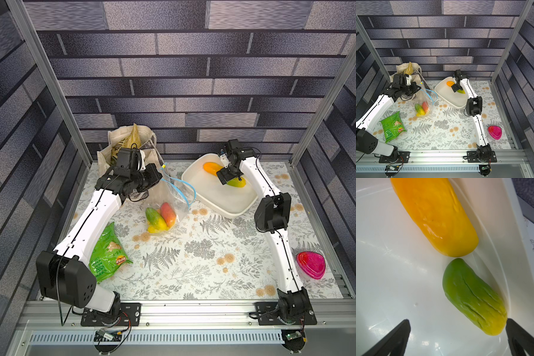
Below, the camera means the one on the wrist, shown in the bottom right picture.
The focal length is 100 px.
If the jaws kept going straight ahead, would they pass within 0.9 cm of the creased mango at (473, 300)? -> Nope
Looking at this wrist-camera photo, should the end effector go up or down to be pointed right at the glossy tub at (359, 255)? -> Looks like up.
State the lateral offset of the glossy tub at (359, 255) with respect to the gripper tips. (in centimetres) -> It's 12.8 cm to the left.
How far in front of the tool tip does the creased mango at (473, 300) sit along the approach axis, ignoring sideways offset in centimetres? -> I'd say 2.9 cm.
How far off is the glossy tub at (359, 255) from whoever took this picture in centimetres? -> Roughly 13.0 cm.
